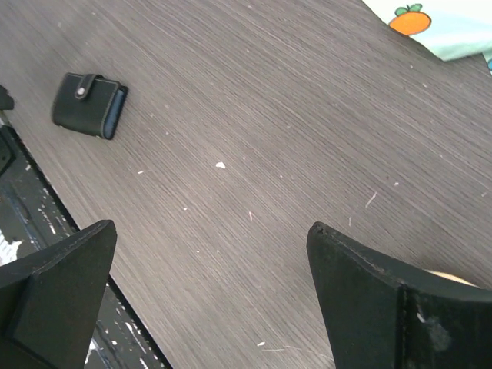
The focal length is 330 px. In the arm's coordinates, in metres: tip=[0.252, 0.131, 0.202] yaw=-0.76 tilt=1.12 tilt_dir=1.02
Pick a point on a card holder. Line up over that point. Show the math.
Card holder: pixel (91, 96)
Spot straight below the gripper: (287, 243)
Offset right in the image ~ -0.240 m
Offset up in the image ~ 0.190 m
Image right, in the arm's axes = (cos(yaw), sin(yaw)) = (cos(-0.76), sin(-0.76)) = (0.725, -0.689)
Image up, in the arm's axes = (-sin(yaw), cos(yaw)) = (0.689, 0.725)
Move = offset right * image right + offset up * image up = -0.240 * (0.725, -0.689) + 0.190 * (0.689, 0.725) = (-0.043, 0.303) m
Goal = tip + move = (0.252, 0.131) + (-0.043, 0.303) = (0.209, 0.434) m
Length of the move = sqrt((-0.043)**2 + 0.303**2) = 0.306 m
Lined up before the move (within 0.02 m)? 0.306 >= 0.02, so no
